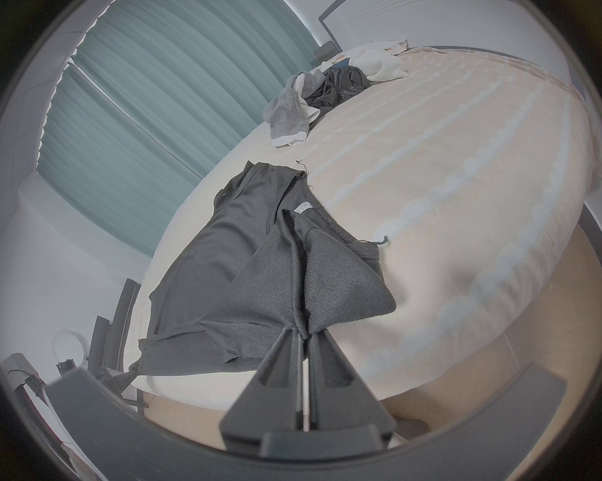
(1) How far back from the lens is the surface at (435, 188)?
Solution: about 0.11 m
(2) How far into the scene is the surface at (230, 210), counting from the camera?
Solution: about 0.33 m
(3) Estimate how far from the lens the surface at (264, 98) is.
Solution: about 1.16 m
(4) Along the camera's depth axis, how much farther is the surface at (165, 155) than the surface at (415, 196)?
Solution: about 1.09 m
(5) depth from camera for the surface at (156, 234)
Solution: about 1.78 m
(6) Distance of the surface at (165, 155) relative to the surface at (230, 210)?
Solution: about 1.68 m
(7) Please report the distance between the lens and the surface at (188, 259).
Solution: about 0.34 m
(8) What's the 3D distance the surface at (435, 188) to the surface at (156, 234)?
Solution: about 2.67 m
